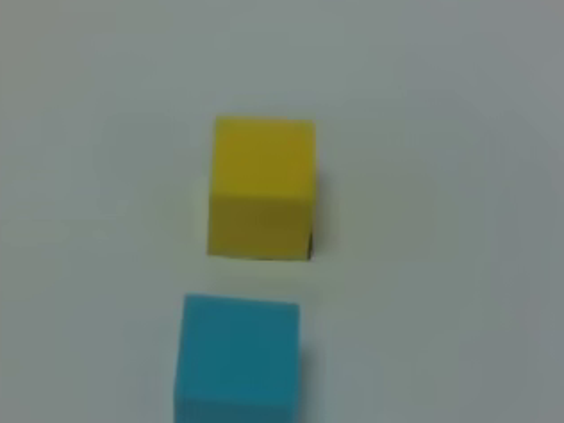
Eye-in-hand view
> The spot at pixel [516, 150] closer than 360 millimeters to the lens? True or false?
False.
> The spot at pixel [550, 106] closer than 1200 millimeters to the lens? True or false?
True.
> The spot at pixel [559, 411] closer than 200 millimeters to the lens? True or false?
False.
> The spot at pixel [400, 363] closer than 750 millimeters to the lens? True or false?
True.
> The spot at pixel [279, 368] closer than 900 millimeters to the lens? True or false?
True.
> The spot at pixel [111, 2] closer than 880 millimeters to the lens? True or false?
True.
